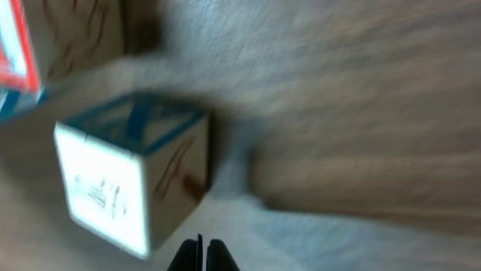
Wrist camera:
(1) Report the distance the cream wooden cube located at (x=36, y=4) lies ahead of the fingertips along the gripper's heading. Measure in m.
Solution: 0.010
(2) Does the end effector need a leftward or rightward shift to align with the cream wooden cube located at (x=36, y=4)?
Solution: left
